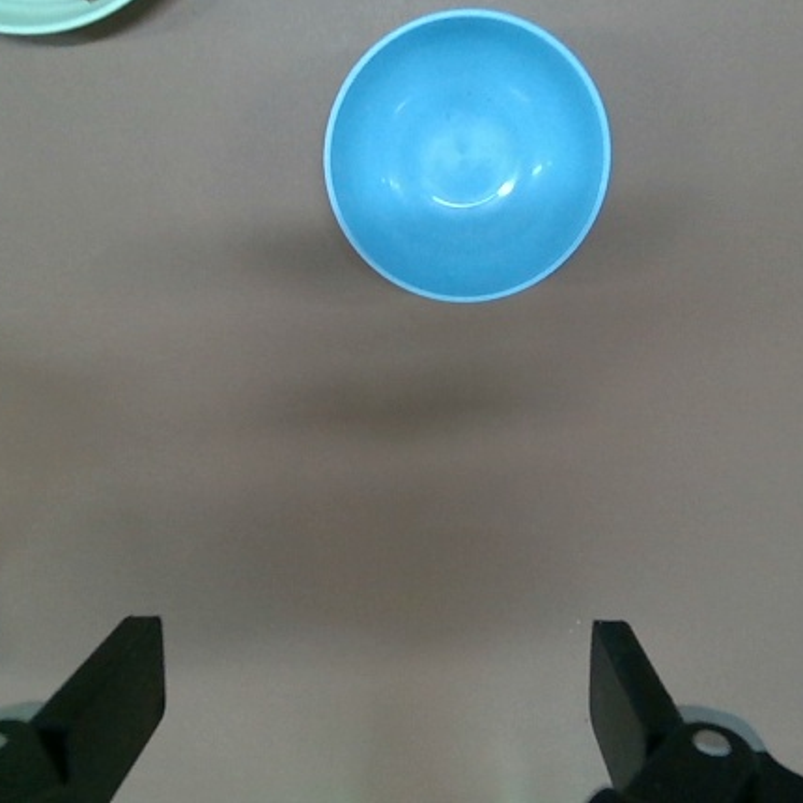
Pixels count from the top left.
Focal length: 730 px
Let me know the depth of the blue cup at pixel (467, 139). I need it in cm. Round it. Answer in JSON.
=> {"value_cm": 37}
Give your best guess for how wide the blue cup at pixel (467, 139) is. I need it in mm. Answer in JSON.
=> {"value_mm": 134}
